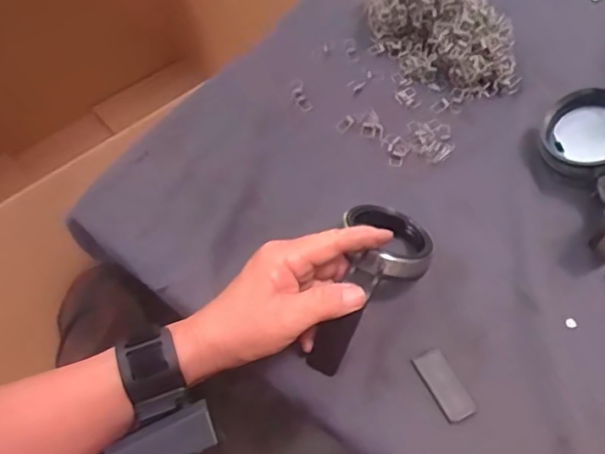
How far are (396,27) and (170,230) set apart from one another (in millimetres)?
286

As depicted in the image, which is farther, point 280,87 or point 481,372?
point 280,87

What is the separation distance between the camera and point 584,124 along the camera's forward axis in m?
0.505

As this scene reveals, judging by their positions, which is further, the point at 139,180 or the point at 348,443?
the point at 139,180

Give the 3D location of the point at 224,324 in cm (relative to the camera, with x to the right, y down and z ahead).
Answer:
(-4.9, 6.2, 36.4)

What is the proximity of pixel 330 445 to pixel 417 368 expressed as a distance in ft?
1.475

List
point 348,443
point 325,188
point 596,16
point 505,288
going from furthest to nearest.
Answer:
point 596,16
point 325,188
point 505,288
point 348,443

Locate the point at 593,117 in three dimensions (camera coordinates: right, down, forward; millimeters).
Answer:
(254, -96, 502)

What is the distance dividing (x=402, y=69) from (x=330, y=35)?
0.081 m

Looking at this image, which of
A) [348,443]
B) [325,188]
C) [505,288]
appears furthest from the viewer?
[325,188]

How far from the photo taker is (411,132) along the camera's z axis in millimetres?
509

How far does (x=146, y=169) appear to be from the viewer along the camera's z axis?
493 mm

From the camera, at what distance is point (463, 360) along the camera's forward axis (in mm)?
407

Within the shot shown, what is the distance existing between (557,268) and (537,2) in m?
0.320

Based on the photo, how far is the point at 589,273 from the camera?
0.439 meters

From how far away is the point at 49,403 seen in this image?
0.355 metres

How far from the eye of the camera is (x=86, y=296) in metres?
0.500

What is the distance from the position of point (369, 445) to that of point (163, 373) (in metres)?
0.144

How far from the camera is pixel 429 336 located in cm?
41.4

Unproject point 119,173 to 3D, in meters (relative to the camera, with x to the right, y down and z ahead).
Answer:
(-0.158, -0.046, 0.498)

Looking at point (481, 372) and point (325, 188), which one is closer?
point (481, 372)

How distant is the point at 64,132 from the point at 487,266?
909mm

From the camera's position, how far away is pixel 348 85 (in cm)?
54.2
